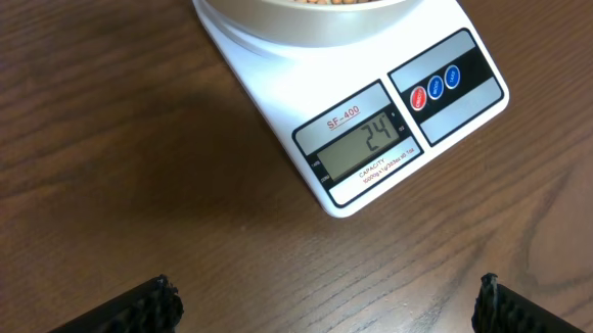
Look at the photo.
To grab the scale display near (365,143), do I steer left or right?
Right
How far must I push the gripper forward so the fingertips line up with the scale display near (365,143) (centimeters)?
12.6 cm
